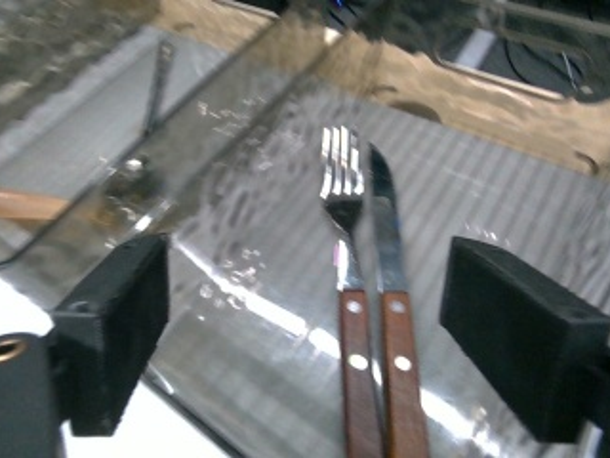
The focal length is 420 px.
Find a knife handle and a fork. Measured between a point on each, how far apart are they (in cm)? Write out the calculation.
Knife handle: at (401, 371), depth: about 18.3 cm
Fork: at (342, 186), depth: about 25.6 cm
Difference in the image plane: about 9.0 cm
Depth difference = 25.6 - 18.3 = 7.3 cm
Total distance = sqrt(difference in the image plane^2 + depth difference^2) = sqrt(9.0^2 + 7.3^2) = 11.6 cm
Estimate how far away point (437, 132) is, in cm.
27.6
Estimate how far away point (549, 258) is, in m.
0.221
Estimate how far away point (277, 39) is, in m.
0.240
